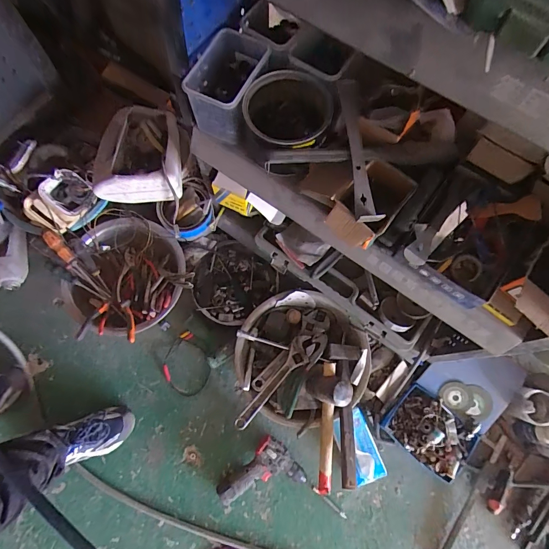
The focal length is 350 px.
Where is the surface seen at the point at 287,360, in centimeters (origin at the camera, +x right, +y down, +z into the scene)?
(3.4, 22.7, 92.5)

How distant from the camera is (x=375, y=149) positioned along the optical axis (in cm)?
59.2

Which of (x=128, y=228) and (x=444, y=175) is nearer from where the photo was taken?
(x=444, y=175)

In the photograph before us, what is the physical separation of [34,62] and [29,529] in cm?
126.3

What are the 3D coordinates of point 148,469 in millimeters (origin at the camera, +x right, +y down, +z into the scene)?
(-340, 526, 946)

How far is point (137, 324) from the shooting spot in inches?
37.10

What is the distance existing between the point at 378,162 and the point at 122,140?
0.720m

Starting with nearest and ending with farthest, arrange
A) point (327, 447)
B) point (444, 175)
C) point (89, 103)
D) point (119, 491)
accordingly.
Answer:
point (444, 175), point (327, 447), point (119, 491), point (89, 103)

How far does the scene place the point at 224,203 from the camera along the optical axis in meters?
0.934

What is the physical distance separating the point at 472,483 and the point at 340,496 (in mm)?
350

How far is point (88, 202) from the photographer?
3.303ft

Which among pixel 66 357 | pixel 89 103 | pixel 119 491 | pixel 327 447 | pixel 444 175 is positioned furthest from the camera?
pixel 89 103

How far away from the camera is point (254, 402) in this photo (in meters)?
0.886

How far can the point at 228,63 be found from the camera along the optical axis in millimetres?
692

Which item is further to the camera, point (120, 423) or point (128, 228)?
point (128, 228)

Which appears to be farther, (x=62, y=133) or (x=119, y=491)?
(x=62, y=133)

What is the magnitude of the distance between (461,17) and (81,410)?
1.162 meters

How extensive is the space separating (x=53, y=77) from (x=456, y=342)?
1.436m

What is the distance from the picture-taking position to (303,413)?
883mm

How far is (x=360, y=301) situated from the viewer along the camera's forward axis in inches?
36.25

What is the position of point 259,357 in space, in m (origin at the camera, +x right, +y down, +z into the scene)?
(-0.040, 0.227, 0.960)

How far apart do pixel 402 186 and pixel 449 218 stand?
97 millimetres

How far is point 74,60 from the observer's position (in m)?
1.131
